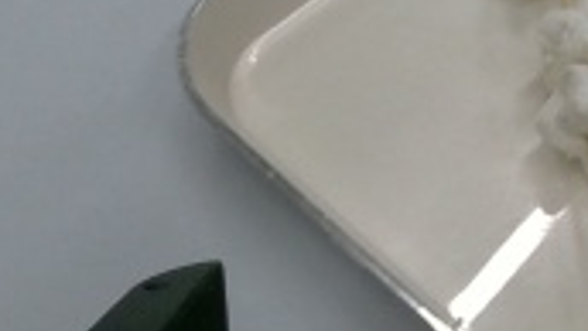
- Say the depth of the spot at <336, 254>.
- approximately 6.7 inches
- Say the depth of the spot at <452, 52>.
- approximately 7.6 inches
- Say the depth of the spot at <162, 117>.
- approximately 7.7 inches
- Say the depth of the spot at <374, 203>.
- approximately 6.8 inches
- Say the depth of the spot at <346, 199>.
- approximately 6.9 inches
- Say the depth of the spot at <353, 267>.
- approximately 6.6 inches
